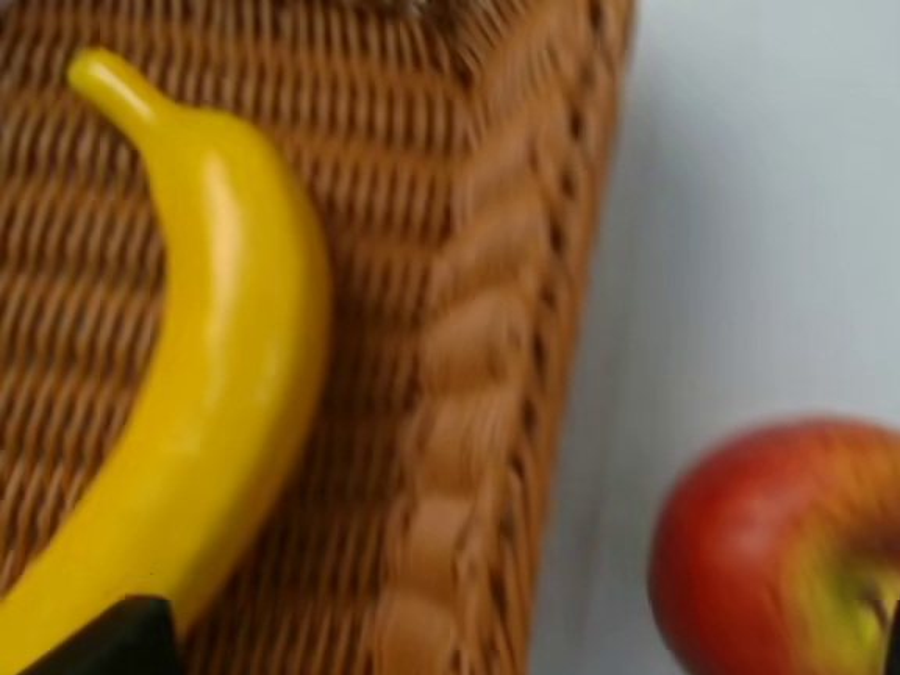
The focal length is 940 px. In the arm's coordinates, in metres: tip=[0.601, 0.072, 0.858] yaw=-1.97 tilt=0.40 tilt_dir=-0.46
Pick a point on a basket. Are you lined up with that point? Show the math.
Basket: at (442, 125)
Where the gripper would land: (514, 549)
Error right in the picture ≈ -0.016 m
Error up in the picture ≈ 0.104 m
Picture right, in the arm's axes = (cos(yaw), sin(yaw)) = (cos(-1.97), sin(-1.97)) = (-0.389, -0.921)
Picture up, in the arm's axes = (-sin(yaw), cos(yaw)) = (0.921, -0.389)
Move = error right × picture right + error up × picture up = -0.016 × (-0.389, -0.921) + 0.104 × (0.921, -0.389) = (0.102, -0.026) m
Goal = tip + move = (0.601, 0.072) + (0.102, -0.026) = (0.703, 0.046) m
Length of the move = √(0.102² + (-0.026)²) = 0.105 m
Lined up (within 0.02 m)? 0.105 ≥ 0.02, so no
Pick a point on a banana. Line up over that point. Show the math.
Banana: at (185, 488)
Where the gripper would land: (514, 549)
Error right in the picture ≈ -0.071 m
Error up in the picture ≈ 0.009 m
Picture right, in the arm's axes = (cos(yaw), sin(yaw)) = (cos(-1.97), sin(-1.97)) = (-0.389, -0.921)
Picture up, in the arm's axes = (-sin(yaw), cos(yaw)) = (0.921, -0.389)
Move = error right × picture right + error up × picture up = -0.071 × (-0.389, -0.921) + 0.009 × (0.921, -0.389) = (0.036, 0.062) m
Goal = tip + move = (0.601, 0.072) + (0.036, 0.062) = (0.637, 0.134) m
Length of the move = √(0.036² + 0.062²) = 0.072 m
Lined up before moving (within 0.02 m)? 0.072 ≥ 0.02, so no
